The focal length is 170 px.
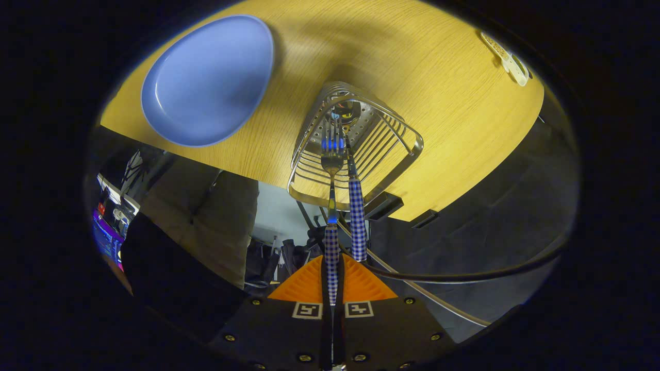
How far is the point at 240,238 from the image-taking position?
0.399 m

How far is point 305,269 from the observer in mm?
111

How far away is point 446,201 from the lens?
362 mm

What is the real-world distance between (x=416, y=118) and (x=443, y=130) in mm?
55

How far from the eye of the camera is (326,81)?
0.492 feet

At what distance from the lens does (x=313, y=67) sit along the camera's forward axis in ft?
0.439

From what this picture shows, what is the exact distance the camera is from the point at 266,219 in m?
1.396

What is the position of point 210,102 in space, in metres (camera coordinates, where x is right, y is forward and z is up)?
(-0.158, 0.140, 0.131)

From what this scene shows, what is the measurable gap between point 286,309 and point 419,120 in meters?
0.262

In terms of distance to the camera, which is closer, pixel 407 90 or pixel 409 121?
pixel 407 90

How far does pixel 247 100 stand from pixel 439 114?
0.814 ft

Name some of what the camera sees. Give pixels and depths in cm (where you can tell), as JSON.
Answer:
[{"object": "empty blue oval plate", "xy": [209, 77]}, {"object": "grey cushion", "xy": [211, 221], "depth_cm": 33.4}, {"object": "checked-handled spoon", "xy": [357, 216], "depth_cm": 15.7}, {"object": "white power strip", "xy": [508, 59]}, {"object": "wooden table", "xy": [423, 103], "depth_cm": 16.9}, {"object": "checked-handled fork", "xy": [331, 205]}]

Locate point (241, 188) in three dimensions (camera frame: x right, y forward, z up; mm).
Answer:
(-309, 502, 15)

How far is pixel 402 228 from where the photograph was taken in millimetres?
804

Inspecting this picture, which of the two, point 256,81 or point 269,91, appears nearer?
point 256,81

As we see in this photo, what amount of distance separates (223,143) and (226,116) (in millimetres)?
59

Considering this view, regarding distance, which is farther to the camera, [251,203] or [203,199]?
[251,203]

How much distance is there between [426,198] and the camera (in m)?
0.344
